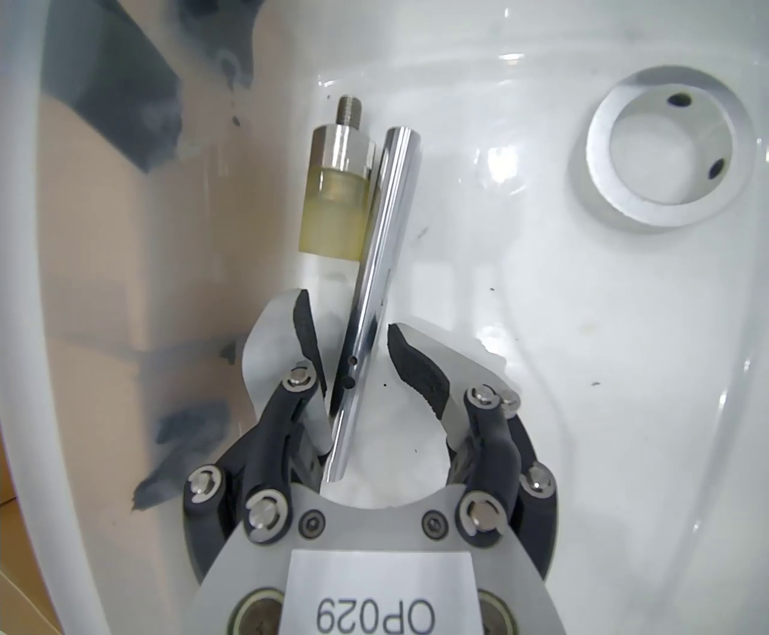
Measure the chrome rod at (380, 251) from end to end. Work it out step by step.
Real size ~ 15.0 cm
Edges: (333, 481), (406, 127)
Size in pixels = sqrt((406 - 333)**2 + (481 - 127)**2) = 361 px
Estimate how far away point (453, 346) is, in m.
0.115
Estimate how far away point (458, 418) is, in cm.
8.6
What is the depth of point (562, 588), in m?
0.114
